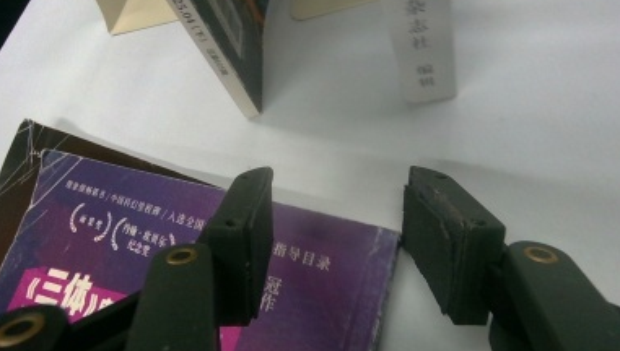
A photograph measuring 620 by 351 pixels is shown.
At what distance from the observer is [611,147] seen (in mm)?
94

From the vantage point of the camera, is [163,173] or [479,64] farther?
[163,173]

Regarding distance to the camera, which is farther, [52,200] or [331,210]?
[52,200]

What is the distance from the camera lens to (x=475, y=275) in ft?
0.23

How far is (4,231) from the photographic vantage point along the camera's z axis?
20.6 centimetres

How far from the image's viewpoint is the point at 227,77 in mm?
132

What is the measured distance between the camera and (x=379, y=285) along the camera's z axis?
105 mm

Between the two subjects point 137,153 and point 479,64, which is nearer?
point 479,64

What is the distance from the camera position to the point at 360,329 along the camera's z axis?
4.06 inches

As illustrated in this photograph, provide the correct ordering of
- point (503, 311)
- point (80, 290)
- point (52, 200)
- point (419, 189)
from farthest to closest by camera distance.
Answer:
point (52, 200) → point (80, 290) → point (419, 189) → point (503, 311)

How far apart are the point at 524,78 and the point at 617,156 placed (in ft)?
0.11

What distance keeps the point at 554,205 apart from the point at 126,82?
8.94 inches

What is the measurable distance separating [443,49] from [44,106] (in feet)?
0.92

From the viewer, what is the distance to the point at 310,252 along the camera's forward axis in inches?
3.91

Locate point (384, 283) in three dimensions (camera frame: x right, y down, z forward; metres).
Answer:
(0.022, 0.032, 0.105)

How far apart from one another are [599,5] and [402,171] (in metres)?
0.08

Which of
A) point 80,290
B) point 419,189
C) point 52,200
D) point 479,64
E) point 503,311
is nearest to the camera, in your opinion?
point 503,311

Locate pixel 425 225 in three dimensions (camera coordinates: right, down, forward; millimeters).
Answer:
(27, 11, 81)

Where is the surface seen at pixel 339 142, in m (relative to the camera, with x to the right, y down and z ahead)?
(0.011, -0.012, 0.132)

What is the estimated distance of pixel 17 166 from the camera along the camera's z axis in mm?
223

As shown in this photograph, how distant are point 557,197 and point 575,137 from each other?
0.02 meters

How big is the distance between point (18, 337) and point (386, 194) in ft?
0.32

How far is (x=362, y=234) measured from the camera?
0.10 metres
